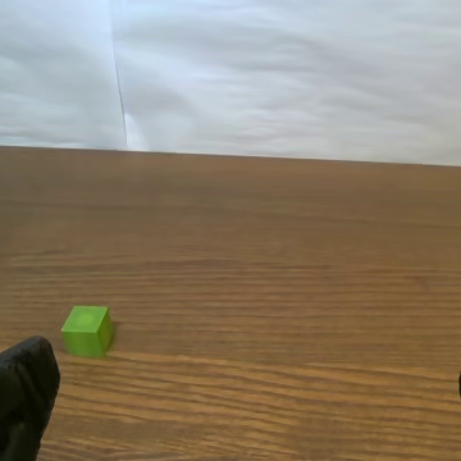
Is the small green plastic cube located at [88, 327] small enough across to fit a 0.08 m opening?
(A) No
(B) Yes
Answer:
B
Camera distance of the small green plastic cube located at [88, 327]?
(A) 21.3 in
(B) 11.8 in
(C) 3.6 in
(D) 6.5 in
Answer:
B
